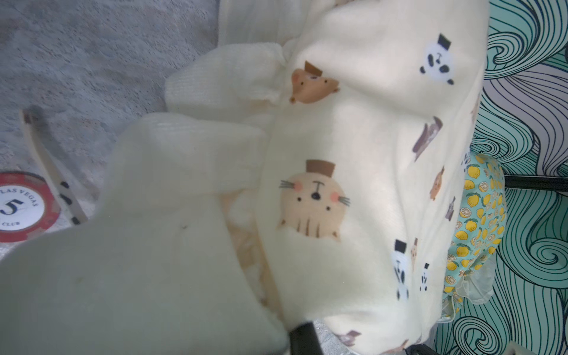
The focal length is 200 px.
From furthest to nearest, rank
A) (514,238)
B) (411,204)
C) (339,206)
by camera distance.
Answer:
1. (514,238)
2. (411,204)
3. (339,206)

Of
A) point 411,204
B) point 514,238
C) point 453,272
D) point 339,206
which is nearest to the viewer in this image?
point 339,206

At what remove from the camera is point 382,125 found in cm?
10.0

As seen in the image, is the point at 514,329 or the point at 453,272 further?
the point at 514,329

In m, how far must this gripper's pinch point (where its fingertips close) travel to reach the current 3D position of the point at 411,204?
0.102

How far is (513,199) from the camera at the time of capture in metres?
0.640

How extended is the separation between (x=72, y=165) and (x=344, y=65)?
7.62 inches

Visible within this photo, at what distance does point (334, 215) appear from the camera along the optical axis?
83 mm

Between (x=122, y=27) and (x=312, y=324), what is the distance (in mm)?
210

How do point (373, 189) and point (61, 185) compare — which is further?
point (61, 185)

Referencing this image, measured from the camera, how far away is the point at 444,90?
14.6 cm

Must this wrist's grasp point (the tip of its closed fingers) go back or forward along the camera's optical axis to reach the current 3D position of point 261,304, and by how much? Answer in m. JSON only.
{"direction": "back", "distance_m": 0.021}

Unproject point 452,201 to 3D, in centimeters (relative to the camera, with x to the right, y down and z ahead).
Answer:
(18.1, 2.3, 20.9)

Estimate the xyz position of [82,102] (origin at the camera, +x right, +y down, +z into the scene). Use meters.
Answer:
(-0.138, -0.049, 0.137)

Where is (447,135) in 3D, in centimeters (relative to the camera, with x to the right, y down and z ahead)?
(13.1, -3.2, 15.6)

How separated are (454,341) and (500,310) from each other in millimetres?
153

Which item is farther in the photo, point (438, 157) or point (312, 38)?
point (438, 157)

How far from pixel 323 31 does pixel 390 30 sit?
46 mm

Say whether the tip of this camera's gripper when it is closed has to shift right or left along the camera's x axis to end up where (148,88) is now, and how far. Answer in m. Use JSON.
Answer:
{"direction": "left", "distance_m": 0.105}

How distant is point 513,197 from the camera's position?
0.642 metres

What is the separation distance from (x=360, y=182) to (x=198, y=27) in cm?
18.4

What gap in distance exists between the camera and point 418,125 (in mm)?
116

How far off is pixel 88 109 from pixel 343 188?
7.02 inches

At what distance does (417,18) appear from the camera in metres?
0.127

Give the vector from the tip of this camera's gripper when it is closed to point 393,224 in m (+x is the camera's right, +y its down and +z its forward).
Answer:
(0.056, -0.029, 0.004)

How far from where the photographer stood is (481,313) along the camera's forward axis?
23.22 inches

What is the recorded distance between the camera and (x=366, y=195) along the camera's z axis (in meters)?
0.092
